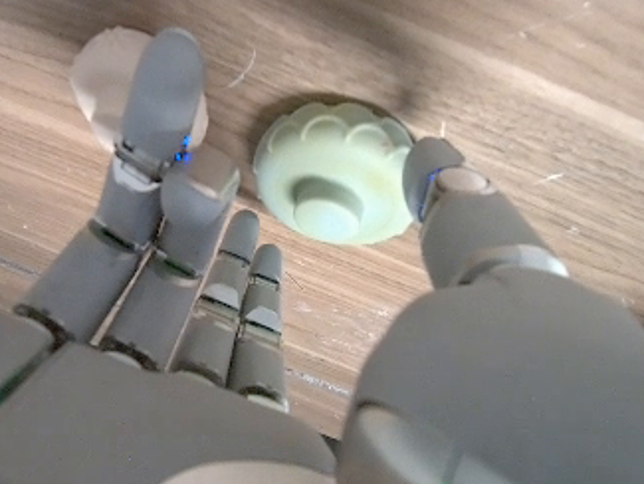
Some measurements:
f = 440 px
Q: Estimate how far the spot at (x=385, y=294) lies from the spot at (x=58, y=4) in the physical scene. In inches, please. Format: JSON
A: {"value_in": 8.0}
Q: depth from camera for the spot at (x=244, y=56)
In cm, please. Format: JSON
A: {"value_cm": 14.9}
